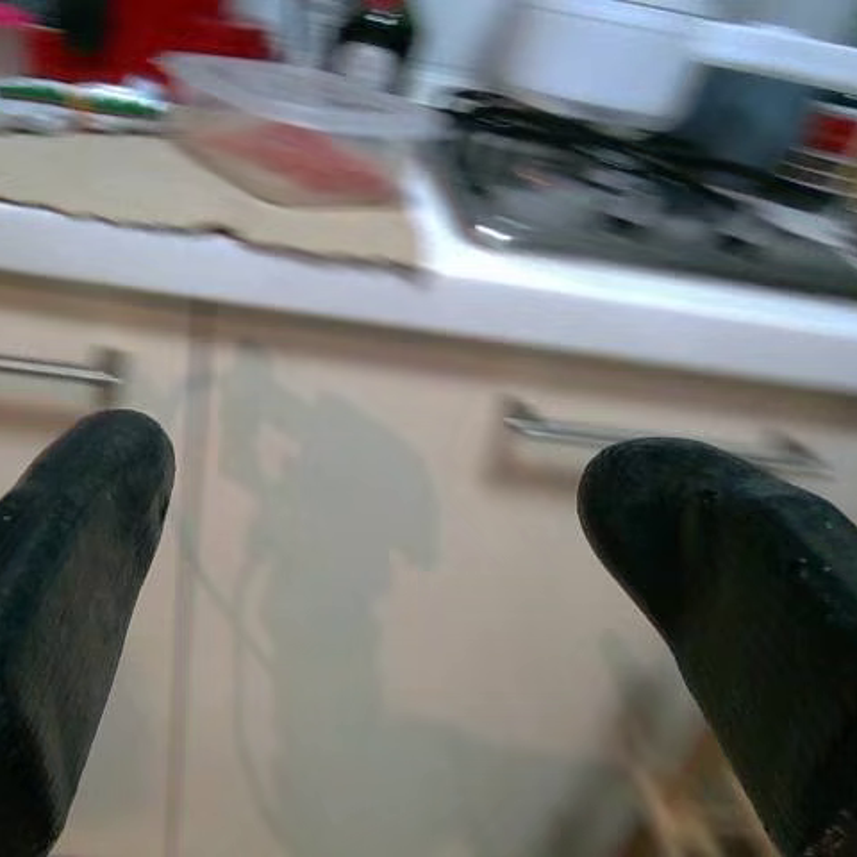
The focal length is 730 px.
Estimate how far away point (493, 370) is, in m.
0.416
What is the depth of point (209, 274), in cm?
36.9
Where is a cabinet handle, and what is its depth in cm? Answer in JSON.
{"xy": [790, 456], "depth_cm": 44.6}
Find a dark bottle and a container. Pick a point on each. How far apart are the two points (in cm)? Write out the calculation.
Dark bottle: at (374, 45), depth ≈ 73.0 cm
Container: at (299, 134), depth ≈ 40.9 cm
Offset across the image ≈ 22.5 cm
Depth offset = 73.0 - 40.9 = 32.1 cm
Distance = sqrt(offset across the image^2 + depth offset^2) = sqrt(22.5^2 + 32.1^2) = 39.2 cm
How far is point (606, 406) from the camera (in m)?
0.429
